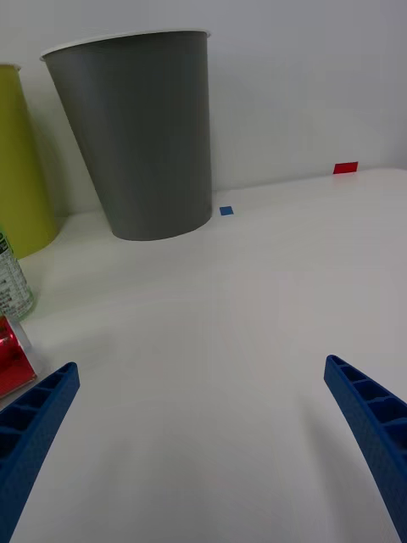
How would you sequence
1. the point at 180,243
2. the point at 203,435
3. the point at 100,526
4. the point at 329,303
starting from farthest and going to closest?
1. the point at 180,243
2. the point at 329,303
3. the point at 203,435
4. the point at 100,526

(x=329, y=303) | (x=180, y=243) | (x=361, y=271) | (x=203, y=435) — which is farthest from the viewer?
(x=180, y=243)

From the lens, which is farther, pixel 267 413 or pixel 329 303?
pixel 329 303

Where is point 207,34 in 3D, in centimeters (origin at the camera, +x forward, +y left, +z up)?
(38.1, -0.6, 27.5)

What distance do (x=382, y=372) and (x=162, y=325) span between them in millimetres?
170

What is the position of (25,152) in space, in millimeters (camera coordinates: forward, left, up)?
(426, 228, 155)

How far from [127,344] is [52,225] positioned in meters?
0.31

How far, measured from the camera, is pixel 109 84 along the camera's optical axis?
0.34 meters

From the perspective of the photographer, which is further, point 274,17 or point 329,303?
point 274,17

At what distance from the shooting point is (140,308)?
0.32 m

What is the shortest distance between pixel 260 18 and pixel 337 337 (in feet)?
1.53

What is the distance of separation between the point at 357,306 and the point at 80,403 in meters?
0.23

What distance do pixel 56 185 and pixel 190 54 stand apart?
325 mm

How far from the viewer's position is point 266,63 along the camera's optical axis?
50.1 cm

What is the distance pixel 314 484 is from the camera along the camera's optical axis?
163 millimetres

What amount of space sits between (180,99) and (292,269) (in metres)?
0.23

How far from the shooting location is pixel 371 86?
1.762 feet

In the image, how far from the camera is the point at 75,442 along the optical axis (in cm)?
19.9

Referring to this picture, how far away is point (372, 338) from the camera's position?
0.798 feet

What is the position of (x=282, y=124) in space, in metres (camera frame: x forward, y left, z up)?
(0.553, -0.134, 0.247)

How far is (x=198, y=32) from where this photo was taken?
355 millimetres

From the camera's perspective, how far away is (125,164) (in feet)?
1.29

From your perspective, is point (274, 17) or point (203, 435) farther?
point (274, 17)
